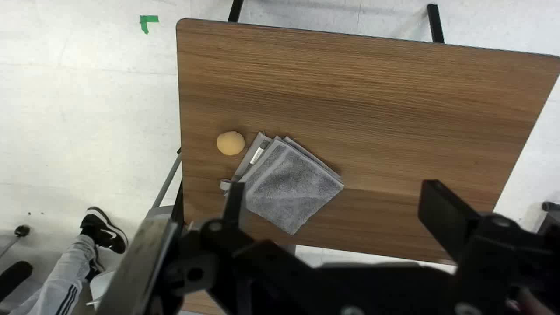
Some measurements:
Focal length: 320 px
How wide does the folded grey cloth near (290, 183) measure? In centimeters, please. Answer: 16.5 cm
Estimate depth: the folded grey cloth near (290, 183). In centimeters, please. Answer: 64.7 cm
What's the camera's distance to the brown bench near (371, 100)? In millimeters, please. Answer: 558 mm
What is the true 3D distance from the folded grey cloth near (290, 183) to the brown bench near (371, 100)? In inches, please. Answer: 8.8 in
